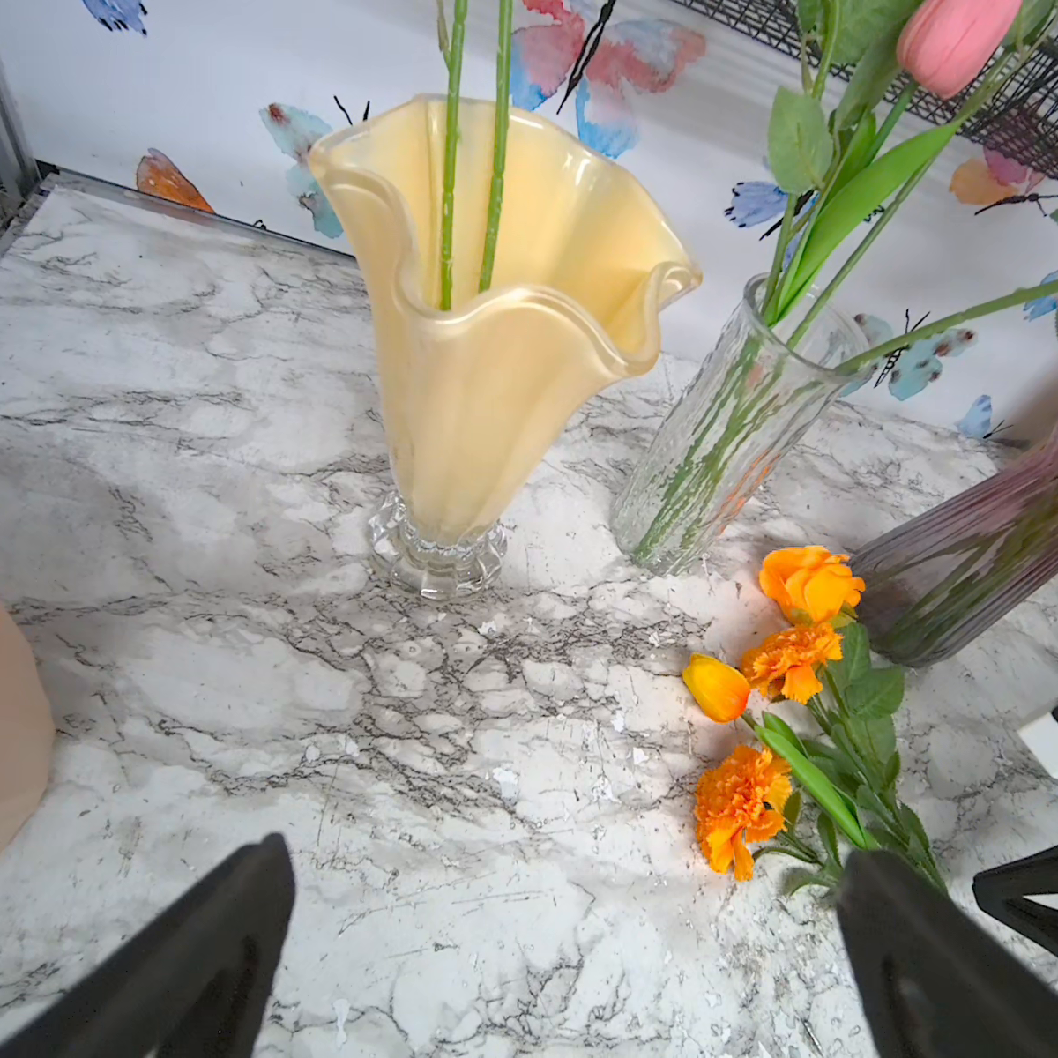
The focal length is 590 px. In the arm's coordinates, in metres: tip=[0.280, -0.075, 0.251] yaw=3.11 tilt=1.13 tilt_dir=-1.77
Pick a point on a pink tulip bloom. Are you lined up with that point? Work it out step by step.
Pink tulip bloom: at (952, 41)
Going straight down, the gripper lands at: (392, 963)
Offset right in the picture ≈ 0.143 m
Offset up in the picture ≈ 0.282 m
Picture right, in the arm's axes = (cos(yaw), sin(yaw)) = (cos(3.11), sin(3.11)) = (-1.000, 0.032)
Picture up, in the arm's axes = (-sin(yaw), cos(yaw)) = (-0.032, -1.000)
Move = offset right × picture right + offset up × picture up = 0.143 × (-1.000, 0.032) + 0.282 × (-0.032, -1.000) = (-0.152, -0.277) m
Goal = tip + move = (0.280, -0.075) + (-0.152, -0.277) = (0.128, -0.352) m
Distance to move = √((-0.152)² + (-0.277)²) = 0.316 m
Lined up (within 0.02 m)? 0.316 ≥ 0.02, so no
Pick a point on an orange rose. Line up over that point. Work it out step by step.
Orange rose: at (811, 582)
Going straight down, the gripper lands at: (392, 963)
Offset right in the picture ≈ 0.247 m
Offset up in the picture ≈ 0.208 m
Picture right, in the arm's axes = (cos(yaw), sin(yaw)) = (cos(3.11), sin(3.11)) = (-1.000, 0.032)
Picture up, in the arm's axes = (-sin(yaw), cos(yaw)) = (-0.032, -1.000)
Move = offset right × picture right + offset up × picture up = 0.247 × (-1.000, 0.032) + 0.208 × (-0.032, -1.000) = (-0.254, -0.200) m
Goal = tip + move = (0.280, -0.075) + (-0.254, -0.200) = (0.026, -0.275) m
Distance to move = √((-0.254)² + (-0.200)²) = 0.323 m
Lined up before the move (within 0.02 m)? 0.323 ≥ 0.02, so no
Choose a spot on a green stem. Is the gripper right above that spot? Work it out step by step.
Green stem: at (499, 160)
Going straight down, the gripper lands at: (392, 963)
Offset right in the picture ≈ -0.023 m (measured parallel to the ground, though from here the point appears right of the landing spot)
Offset up in the picture ≈ 0.249 m
Picture right, in the arm's axes = (cos(yaw), sin(yaw)) = (cos(3.11), sin(3.11)) = (-1.000, 0.032)
Picture up, in the arm's axes = (-sin(yaw), cos(yaw)) = (-0.032, -1.000)
Move = offset right × picture right + offset up × picture up = -0.023 × (-1.000, 0.032) + 0.249 × (-0.032, -1.000) = (0.015, -0.250) m
Goal = tip + move = (0.280, -0.075) + (0.015, -0.250) = (0.295, -0.325) m
Distance to move = √(0.015² + (-0.250)²) = 0.250 m
Lined up (within 0.02 m)? 0.250 ≥ 0.02, so no
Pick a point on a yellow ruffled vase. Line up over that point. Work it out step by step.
Yellow ruffled vase: at (494, 368)
Going straight down, the gripper lands at: (392, 963)
Offset right in the picture ≈ -0.013 m (measured parallel to the ground, though from here the point appears right of the landing spot)
Offset up in the picture ≈ 0.155 m
Picture right, in the arm's axes = (cos(yaw), sin(yaw)) = (cos(3.11), sin(3.11)) = (-1.000, 0.032)
Picture up, in the arm's axes = (-sin(yaw), cos(yaw)) = (-0.032, -1.000)
Move = offset right × picture right + offset up × picture up = -0.013 × (-1.000, 0.032) + 0.155 × (-0.032, -1.000) = (0.008, -0.155) m
Goal = tip + move = (0.280, -0.075) + (0.008, -0.155) = (0.288, -0.230) m
Distance to move = √(0.008² + (-0.155)²) = 0.155 m
Lined up before the move (within 0.02 m)? 0.155 ≥ 0.02, so no
